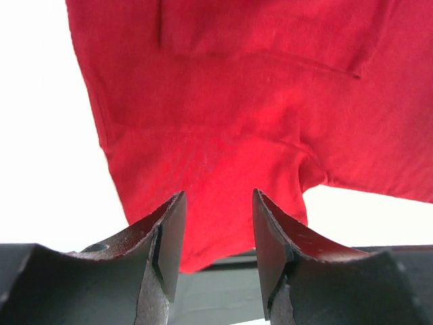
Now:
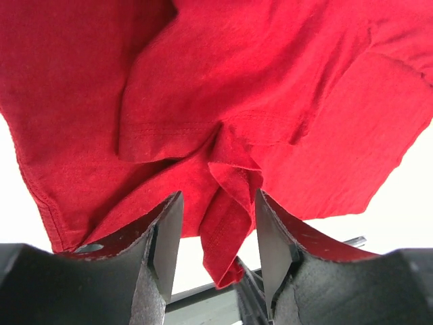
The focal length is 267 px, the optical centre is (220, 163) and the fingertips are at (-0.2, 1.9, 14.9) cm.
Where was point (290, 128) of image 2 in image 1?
[347, 52]
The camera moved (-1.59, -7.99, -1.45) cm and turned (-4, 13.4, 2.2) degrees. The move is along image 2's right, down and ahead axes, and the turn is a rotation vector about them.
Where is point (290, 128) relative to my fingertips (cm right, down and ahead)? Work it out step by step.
Same point in image 1: (347, 52)
Lens distortion: small
Corrected for the turn = (347, 52) rotated by (4, -13.4, -2.2) degrees = (275, 36)
Disparity in y = 36 - 128 = -92 px
Pixels from centre = 36 - 163 = -127 px
Depth = (focal length × move down - pixels from centre × move ahead) / disparity = (267 × (-7.99) - (-127) × (-1.45)) / (-92) = (-2133.33 - 184.15) / (-92) = -2317.48 / (-92) = 25.2 cm
Right of the camera = (x - centre x) × depth / focal length = (290 - 220) × 25.2 / 267 = 6.6 cm
Down from the camera = (y - centre y) × depth / focal length = (128 - 163) × 25.2 / 267 = -3.3 cm
Offset = (right, down, depth) - fingertips = (6.6, -3.3, 25.2) - (-0.2, 1.9, 14.9) = (6.8, -5.2, 10.3) cm
If I closed now, would that point be between the fingertips? no
